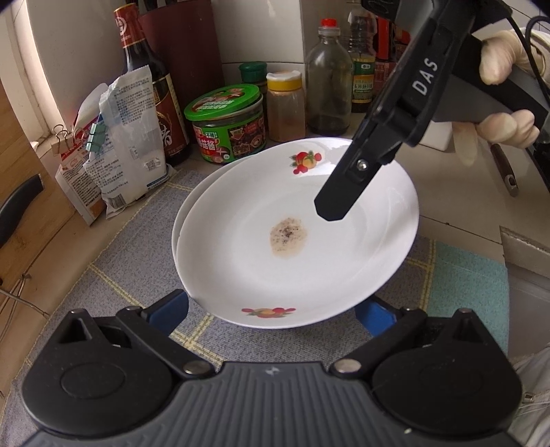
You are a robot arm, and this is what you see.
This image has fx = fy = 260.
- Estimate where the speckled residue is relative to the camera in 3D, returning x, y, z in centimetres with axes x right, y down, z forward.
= (1.2, 0.4, 18.9)
